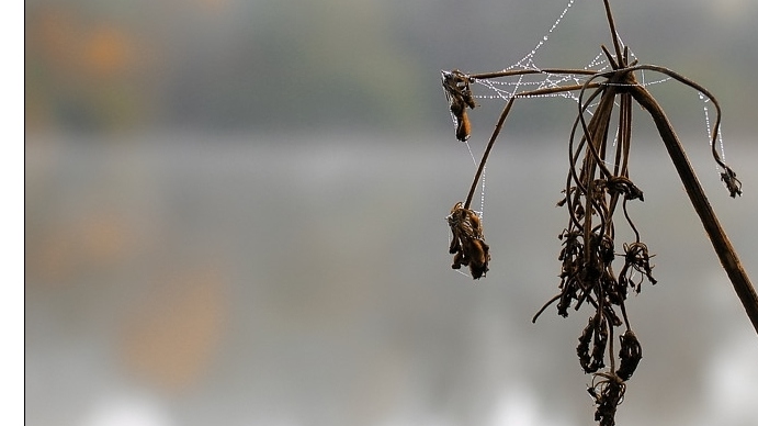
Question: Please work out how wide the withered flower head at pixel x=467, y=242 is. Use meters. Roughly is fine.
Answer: 0.01 m

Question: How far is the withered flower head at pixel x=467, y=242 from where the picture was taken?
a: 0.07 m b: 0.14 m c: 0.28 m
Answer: c

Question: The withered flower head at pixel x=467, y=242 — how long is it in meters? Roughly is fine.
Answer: 0.02 m

